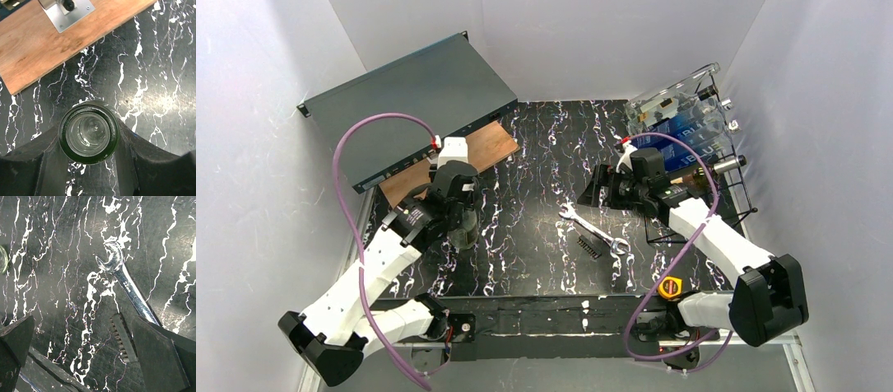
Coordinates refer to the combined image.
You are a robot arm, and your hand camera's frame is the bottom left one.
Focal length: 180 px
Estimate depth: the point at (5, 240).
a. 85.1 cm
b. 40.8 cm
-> b.
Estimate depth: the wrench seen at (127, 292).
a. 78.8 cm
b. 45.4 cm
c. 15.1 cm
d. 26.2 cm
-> d.
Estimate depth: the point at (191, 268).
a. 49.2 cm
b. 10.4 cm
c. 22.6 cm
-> c.
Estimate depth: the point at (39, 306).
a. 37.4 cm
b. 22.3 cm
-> a.
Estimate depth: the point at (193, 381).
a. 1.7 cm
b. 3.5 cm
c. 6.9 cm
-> c.
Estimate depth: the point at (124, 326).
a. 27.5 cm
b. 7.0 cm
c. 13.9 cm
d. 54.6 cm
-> a.
